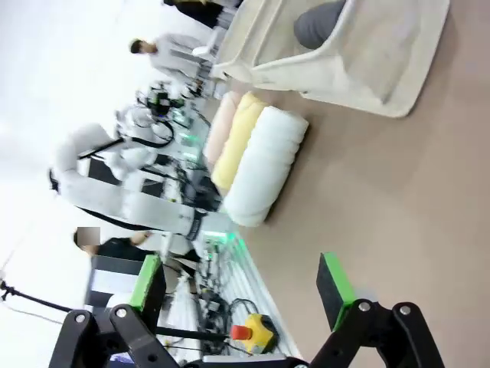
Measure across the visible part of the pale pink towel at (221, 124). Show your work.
Physical size ~ 21.5 cm
Opposite edges: (209, 162), (233, 91)
Size in pixels = sqrt((233 - 209)**2 + (162 - 91)**2) = 75 px
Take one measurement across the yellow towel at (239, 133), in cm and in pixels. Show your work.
Physical size ~ 21.2 cm
Opposite edges: (216, 185), (256, 98)
Size in pixels = sqrt((256 - 216)**2 + (185 - 98)**2) = 96 px
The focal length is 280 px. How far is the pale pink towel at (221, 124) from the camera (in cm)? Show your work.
Distance = focal length * physical size / size in pixels = 280 * 21.5 / 75 = 80.3 cm
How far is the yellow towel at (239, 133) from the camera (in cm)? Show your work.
Distance = focal length * physical size / size in pixels = 280 * 21.2 / 96 = 61.8 cm
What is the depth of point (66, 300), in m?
2.748
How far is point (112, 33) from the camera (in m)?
3.730
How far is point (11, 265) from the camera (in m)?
2.608
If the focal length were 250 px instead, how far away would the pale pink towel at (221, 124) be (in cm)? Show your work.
Distance = focal length * physical size / size in pixels = 250 * 21.5 / 75 = 71.7 cm
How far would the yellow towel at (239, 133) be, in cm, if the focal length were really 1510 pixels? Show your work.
Distance = focal length * physical size / size in pixels = 1510 * 21.2 / 96 = 333.5 cm
